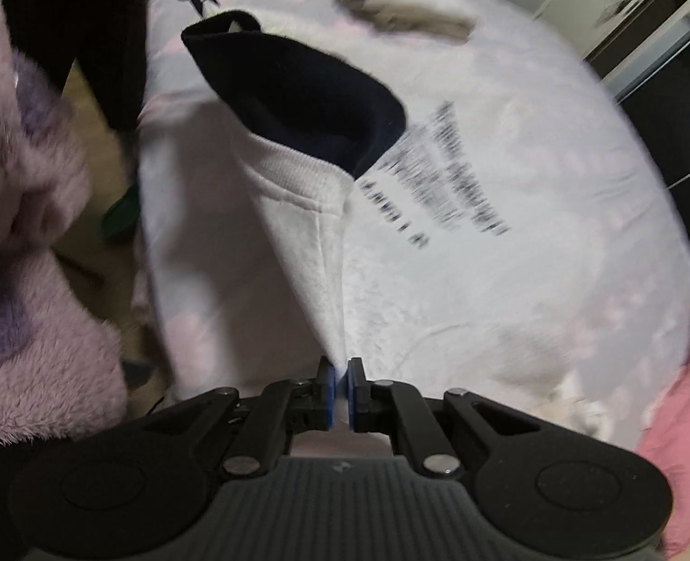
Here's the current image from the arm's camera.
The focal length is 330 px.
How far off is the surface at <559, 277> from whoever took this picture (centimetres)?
46.7 centimetres
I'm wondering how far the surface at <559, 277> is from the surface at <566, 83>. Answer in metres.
0.829 metres
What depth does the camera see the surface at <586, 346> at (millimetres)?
447 millimetres
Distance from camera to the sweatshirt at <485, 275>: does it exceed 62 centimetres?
No
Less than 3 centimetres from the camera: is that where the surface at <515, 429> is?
No
